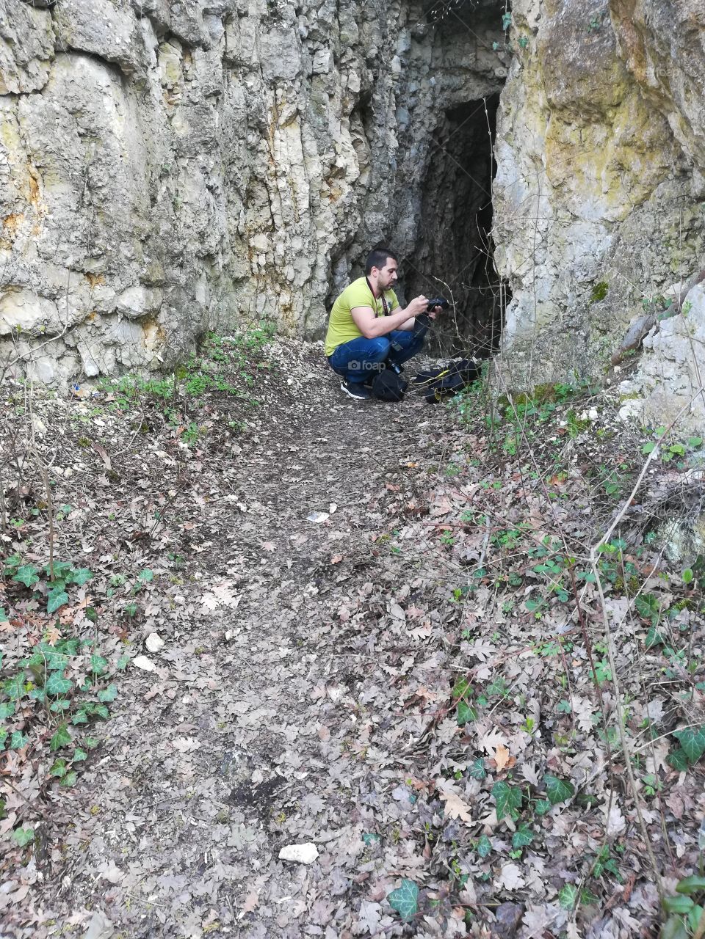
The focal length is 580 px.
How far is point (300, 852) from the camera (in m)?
2.51
